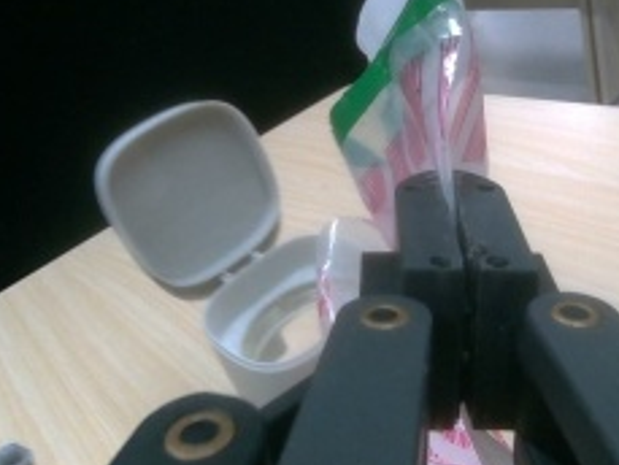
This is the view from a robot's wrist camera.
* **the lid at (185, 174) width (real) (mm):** 74
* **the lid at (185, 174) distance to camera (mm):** 264
